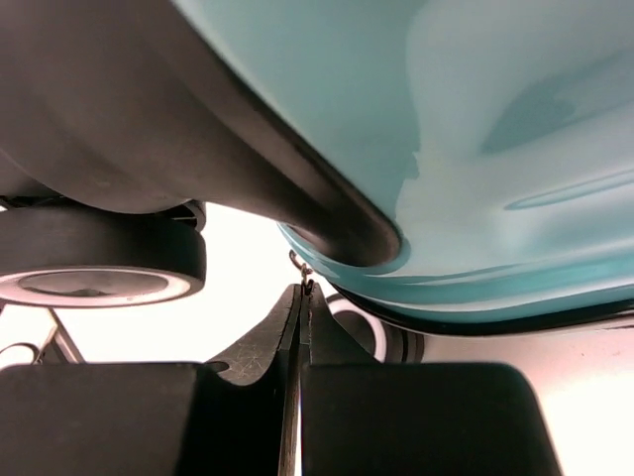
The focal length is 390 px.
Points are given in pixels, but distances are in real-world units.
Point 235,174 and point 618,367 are 7.5 in apart.
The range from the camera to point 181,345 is 13.7 in.
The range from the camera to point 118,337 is 16.1 in.
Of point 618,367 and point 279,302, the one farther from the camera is point 618,367.
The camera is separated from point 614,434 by 6.6 in.
